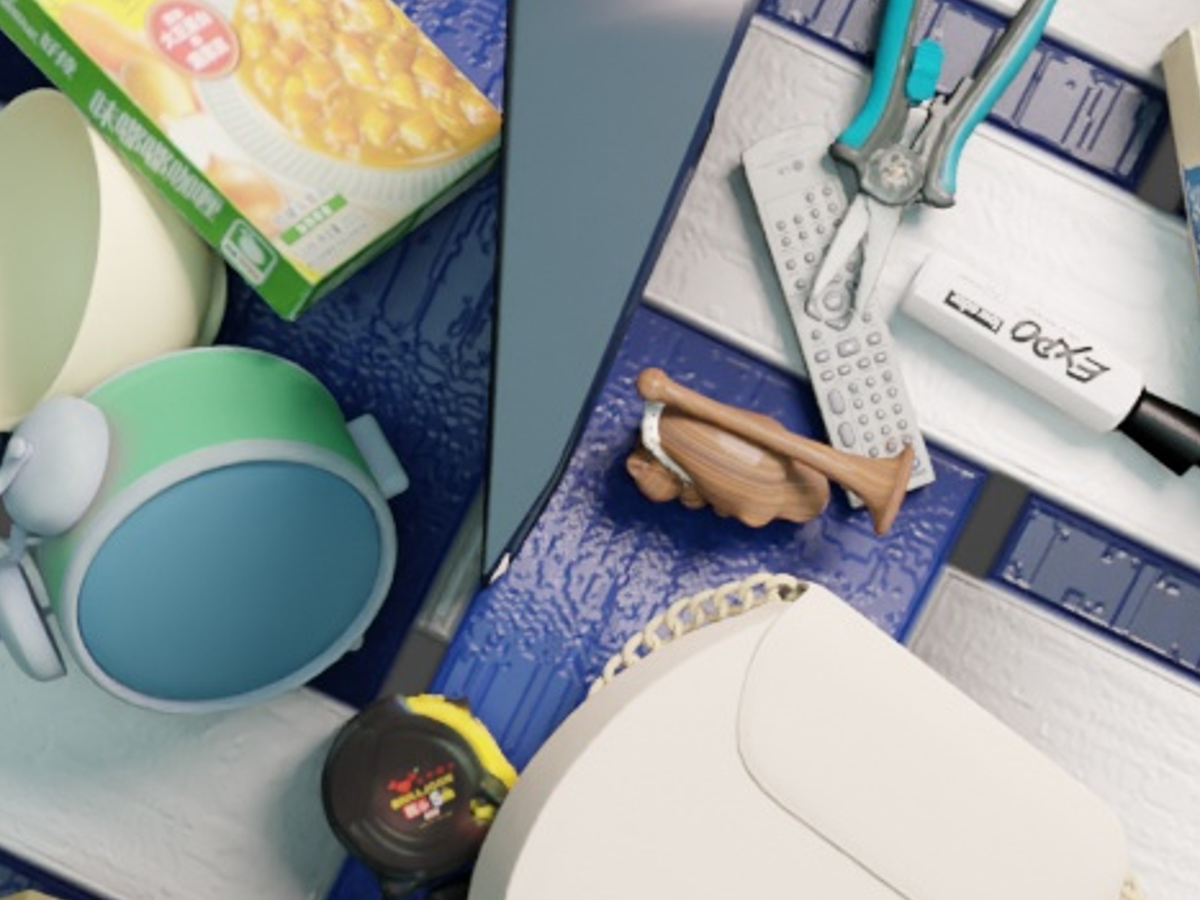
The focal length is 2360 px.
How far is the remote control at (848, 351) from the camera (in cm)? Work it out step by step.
Edge pixels: (800, 127), (910, 489)
Physical size across the view ≈ 13.7 cm
Size in pixels = √((910 - 800)² + (489 - 127)²) = 378 px
Distance = focal length · physical size / size in pixels = 2360 · 13.7 / 378 = 85.5 cm
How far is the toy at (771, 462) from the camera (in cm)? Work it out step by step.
Edge pixels: (642, 422), (901, 508)
Physical size across the view ≈ 9.8 cm
Size in pixels = √((901 - 642)² + (508 - 422)²) = 273 px
Distance = focal length · physical size / size in pixels = 2360 · 9.8 / 273 = 84.7 cm
